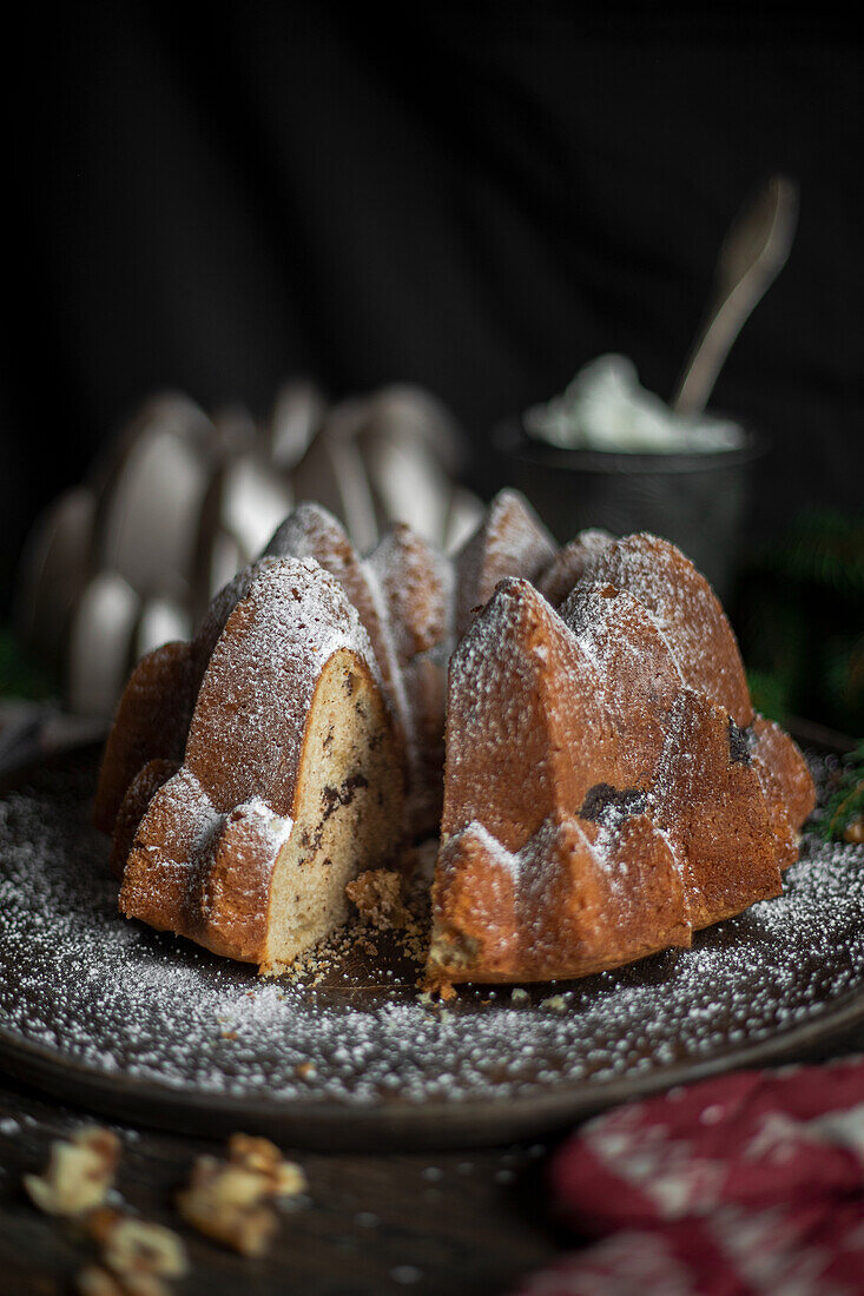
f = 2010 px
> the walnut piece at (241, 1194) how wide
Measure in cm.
about 2.6 centimetres
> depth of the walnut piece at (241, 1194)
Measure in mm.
about 498 millimetres
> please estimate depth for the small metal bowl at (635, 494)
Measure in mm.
about 829 millimetres
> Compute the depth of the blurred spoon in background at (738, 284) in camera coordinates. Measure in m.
about 0.868 metres
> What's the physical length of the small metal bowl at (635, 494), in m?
about 0.109 metres
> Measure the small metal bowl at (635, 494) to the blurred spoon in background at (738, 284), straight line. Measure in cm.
about 11.2 centimetres
